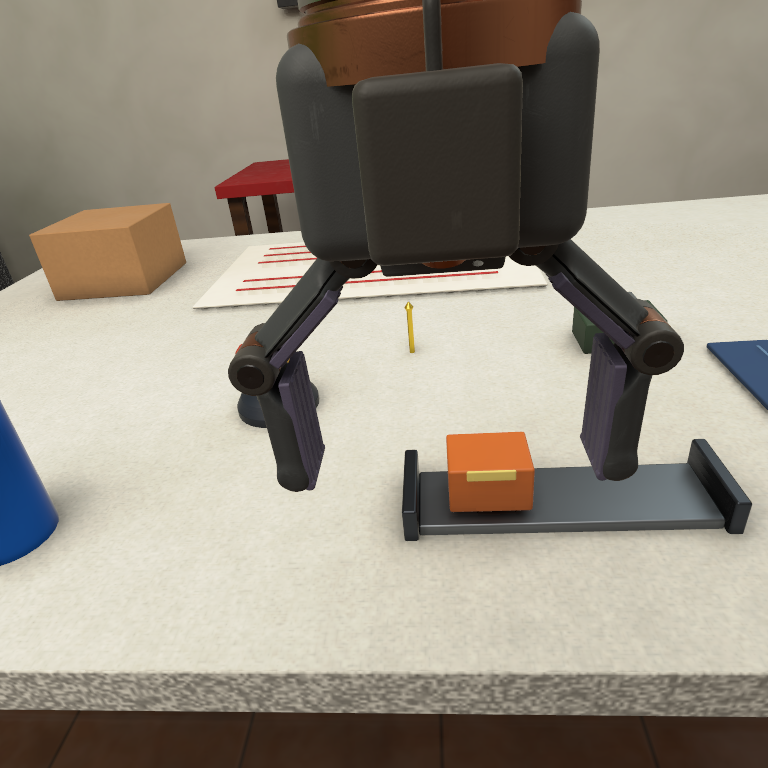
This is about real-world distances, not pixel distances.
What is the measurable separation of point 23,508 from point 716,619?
0.45 m

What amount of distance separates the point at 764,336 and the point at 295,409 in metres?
0.59

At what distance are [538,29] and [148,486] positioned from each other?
0.44 m

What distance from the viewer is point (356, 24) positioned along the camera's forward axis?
4.38 inches

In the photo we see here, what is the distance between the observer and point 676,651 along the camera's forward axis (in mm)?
297

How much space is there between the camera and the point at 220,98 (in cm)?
239.3

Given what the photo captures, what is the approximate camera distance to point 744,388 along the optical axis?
505mm

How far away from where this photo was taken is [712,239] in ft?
2.84

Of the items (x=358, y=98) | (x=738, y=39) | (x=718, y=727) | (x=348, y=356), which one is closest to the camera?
(x=358, y=98)

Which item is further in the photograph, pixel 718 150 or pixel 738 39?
pixel 718 150

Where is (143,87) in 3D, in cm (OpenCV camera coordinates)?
(-102.5, -126.4, 239.1)

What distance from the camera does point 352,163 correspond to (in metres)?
0.13

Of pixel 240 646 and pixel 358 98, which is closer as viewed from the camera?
pixel 358 98

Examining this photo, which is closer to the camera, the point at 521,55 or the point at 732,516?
the point at 521,55

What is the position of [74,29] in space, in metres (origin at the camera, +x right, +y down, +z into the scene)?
(-1.268, -1.453, 2.298)

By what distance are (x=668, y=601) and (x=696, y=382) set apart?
0.27 metres

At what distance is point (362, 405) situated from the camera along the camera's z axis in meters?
0.54

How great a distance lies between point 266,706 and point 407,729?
77.5 centimetres

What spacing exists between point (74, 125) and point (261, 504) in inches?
107.01

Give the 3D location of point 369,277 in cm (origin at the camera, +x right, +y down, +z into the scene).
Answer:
(-2.2, -16.0, 84.3)

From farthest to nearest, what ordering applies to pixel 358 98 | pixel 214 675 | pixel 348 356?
pixel 348 356 > pixel 214 675 > pixel 358 98

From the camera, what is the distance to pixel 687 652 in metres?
0.30

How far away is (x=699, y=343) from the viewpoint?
585 millimetres
